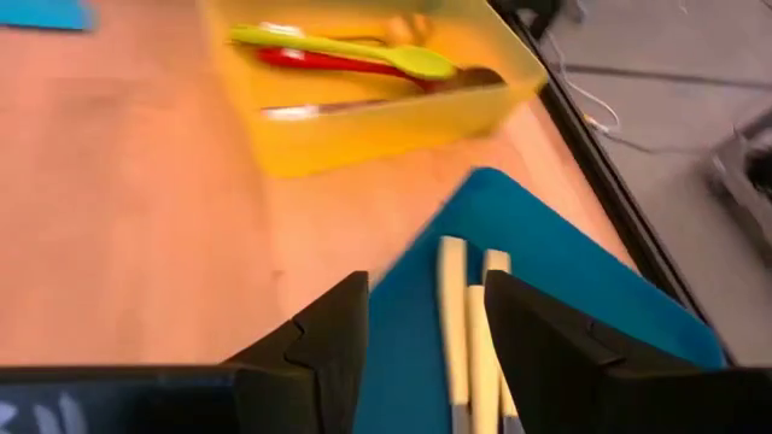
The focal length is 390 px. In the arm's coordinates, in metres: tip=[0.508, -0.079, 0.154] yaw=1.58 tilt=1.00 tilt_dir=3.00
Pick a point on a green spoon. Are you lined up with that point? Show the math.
Green spoon: pixel (422, 64)
Spot straight below the gripper: (348, 395)
Gap right in the image: about 0.042 m
Gap up in the image: about 0.269 m
Image right, in the arm's axes = (cos(yaw), sin(yaw)) = (cos(1.58), sin(1.58)) = (-0.009, 1.000)
Image up, in the arm's axes = (-sin(yaw), cos(yaw)) = (-1.000, -0.009)
Move = gap right * image right + gap up * image up = 0.042 * (-0.009, 1.000) + 0.269 * (-1.000, -0.009) = (-0.269, 0.040) m
New position = tip + move = (0.508, -0.079) + (-0.269, 0.040) = (0.239, -0.039) m
Length of the move = sqrt((-0.269)^2 + 0.040^2) = 0.272 m
Lined up (within 0.02 m)? 0.272 >= 0.02, so no
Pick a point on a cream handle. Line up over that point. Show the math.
Cream handle: pixel (451, 267)
Spot straight below the gripper: (348, 395)
Gap right in the image: about 0.063 m
Gap up in the image: about 0.081 m
Image right, in the arm's axes = (cos(yaw), sin(yaw)) = (cos(1.58), sin(1.58)) = (-0.009, 1.000)
Image up, in the arm's axes = (-sin(yaw), cos(yaw)) = (-1.000, -0.009)
Move = gap right * image right + gap up * image up = 0.063 * (-0.009, 1.000) + 0.081 * (-1.000, -0.009) = (-0.082, 0.062) m
New position = tip + move = (0.508, -0.079) + (-0.082, 0.062) = (0.426, -0.017) m
Length of the move = sqrt((-0.082)^2 + 0.062^2) = 0.103 m
Lined up already (within 0.02 m)? 0.103 >= 0.02, so no
